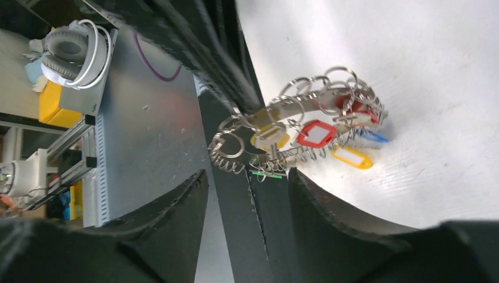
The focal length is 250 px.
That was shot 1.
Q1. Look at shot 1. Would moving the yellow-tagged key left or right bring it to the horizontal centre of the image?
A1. Left

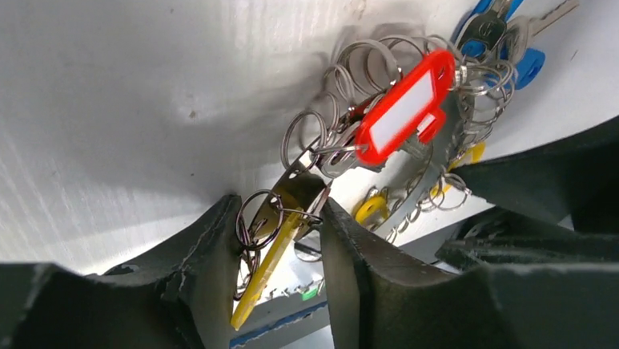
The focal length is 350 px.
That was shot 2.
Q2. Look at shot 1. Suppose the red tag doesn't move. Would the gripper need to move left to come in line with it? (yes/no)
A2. No

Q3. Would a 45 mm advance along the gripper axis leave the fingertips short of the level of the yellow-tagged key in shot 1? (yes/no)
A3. Yes

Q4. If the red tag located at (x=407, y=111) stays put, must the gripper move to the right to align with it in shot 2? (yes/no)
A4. Yes

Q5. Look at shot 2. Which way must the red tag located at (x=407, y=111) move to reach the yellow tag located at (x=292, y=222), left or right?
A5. Left

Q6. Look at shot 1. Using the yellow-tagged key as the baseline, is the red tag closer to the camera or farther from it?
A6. Closer

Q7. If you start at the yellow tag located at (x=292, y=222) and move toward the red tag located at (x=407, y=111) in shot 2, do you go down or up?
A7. Up

